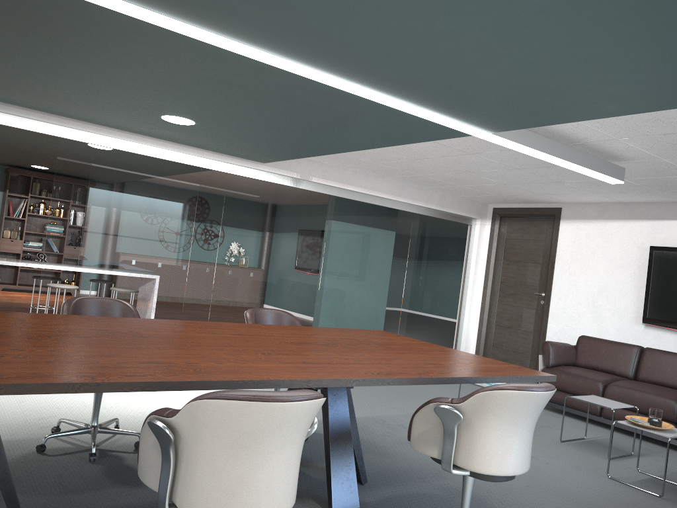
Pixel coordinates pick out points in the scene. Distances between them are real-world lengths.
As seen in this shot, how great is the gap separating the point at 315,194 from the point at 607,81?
13.8 ft

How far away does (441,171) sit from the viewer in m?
5.99

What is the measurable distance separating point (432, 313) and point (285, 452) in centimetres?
615

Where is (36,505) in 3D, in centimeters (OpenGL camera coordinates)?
(-122, -101, -236)

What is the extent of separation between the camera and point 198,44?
2.68m

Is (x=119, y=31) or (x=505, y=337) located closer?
(x=119, y=31)

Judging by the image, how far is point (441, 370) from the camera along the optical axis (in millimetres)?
2620

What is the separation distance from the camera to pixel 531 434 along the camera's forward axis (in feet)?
7.57

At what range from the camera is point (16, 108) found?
4.64 metres

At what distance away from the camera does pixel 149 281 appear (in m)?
5.43

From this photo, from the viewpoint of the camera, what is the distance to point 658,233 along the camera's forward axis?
6.14 metres

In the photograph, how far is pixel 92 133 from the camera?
505 cm

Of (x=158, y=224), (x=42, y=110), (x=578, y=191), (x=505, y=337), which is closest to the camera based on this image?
(x=42, y=110)

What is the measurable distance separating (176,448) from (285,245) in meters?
4.67

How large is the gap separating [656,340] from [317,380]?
5199 mm

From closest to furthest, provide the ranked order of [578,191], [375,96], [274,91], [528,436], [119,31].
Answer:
[528,436] → [119,31] → [375,96] → [274,91] → [578,191]

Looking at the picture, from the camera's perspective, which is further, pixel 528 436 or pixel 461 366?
pixel 461 366

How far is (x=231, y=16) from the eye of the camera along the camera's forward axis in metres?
2.31

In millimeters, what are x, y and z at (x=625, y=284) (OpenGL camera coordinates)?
(3108, -333, -6359)

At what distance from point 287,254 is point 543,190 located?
9.36 feet

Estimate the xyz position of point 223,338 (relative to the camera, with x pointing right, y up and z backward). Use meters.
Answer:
(-0.54, -0.39, -2.72)

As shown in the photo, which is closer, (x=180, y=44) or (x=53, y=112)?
(x=180, y=44)

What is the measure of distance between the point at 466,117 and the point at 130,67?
187 centimetres
